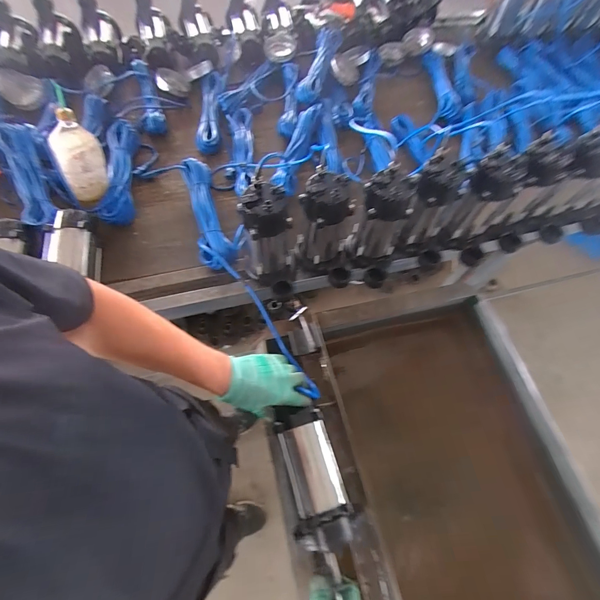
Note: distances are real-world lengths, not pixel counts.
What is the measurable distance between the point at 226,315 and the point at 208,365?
98.8 centimetres

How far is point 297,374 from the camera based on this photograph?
546 millimetres

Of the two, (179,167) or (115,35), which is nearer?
(179,167)

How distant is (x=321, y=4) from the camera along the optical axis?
1.10m

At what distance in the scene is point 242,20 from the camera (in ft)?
3.63

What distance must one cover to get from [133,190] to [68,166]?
14.6 cm

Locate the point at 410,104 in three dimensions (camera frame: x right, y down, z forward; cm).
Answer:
(36.5, -64.9, 104.5)

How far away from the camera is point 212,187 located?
2.908 ft

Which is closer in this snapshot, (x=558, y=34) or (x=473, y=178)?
(x=473, y=178)

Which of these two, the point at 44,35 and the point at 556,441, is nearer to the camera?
the point at 556,441

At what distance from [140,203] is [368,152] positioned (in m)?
0.66

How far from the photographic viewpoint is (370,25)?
1.07 metres

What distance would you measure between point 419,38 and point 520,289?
114.3cm

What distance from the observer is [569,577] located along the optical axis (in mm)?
634

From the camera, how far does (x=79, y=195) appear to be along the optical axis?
0.77m

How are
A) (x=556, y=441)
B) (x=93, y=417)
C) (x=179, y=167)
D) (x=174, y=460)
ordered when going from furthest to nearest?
(x=179, y=167)
(x=556, y=441)
(x=174, y=460)
(x=93, y=417)

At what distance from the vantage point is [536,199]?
2.489 feet

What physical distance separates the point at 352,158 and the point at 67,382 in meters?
0.89

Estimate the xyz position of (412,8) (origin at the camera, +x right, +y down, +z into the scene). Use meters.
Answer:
(0.411, -1.068, 1.153)

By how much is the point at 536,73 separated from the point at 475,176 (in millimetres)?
793

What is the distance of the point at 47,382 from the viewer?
225mm

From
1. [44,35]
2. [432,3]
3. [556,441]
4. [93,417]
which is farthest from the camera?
[432,3]

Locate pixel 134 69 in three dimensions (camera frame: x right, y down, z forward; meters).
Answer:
(-0.514, -0.716, 0.980)
